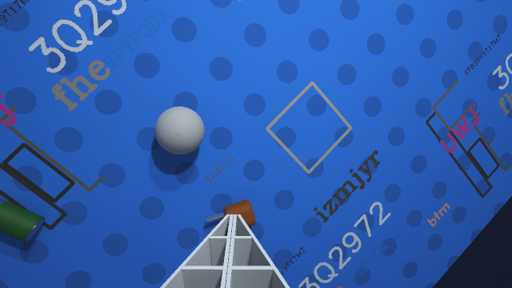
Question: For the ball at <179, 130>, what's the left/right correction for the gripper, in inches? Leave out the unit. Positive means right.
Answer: -1.8

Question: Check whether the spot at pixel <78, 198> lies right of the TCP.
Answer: no

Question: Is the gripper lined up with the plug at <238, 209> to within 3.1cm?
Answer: no

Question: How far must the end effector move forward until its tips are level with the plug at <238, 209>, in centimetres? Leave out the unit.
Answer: 8.6

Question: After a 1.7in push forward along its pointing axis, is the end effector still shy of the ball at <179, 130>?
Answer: yes

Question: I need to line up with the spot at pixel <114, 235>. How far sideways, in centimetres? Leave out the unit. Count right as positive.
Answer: -11.4

